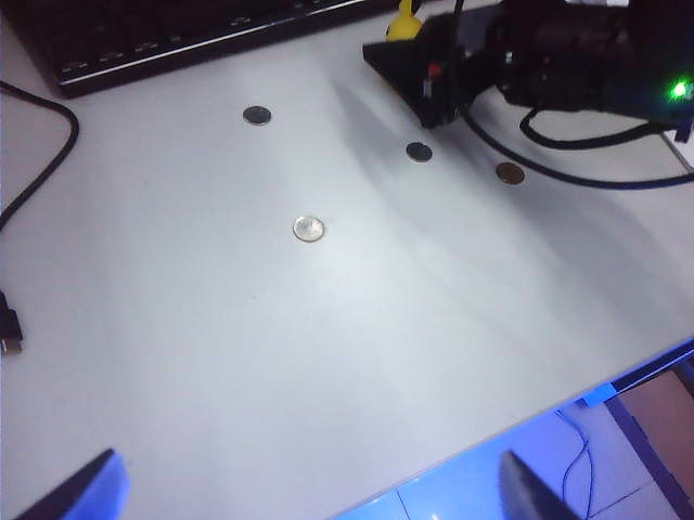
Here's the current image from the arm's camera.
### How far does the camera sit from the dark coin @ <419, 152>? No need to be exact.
34 cm

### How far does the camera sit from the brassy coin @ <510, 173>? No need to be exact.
34 cm

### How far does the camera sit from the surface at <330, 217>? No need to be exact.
30 cm

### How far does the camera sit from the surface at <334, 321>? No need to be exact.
26 cm

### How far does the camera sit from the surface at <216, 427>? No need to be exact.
23 cm

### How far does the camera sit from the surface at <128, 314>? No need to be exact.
25 cm

